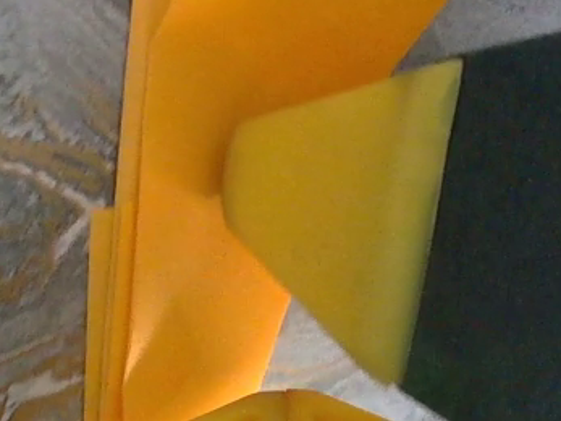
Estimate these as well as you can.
Measured from the camera, pixel (7,253) is 3 inches away.
Measured from the camera, pixel (46,127) is 3 inches away.
Measured from the camera, pixel (228,233) is 4 inches away.
Measured from the camera, pixel (57,342) is 3 inches away.
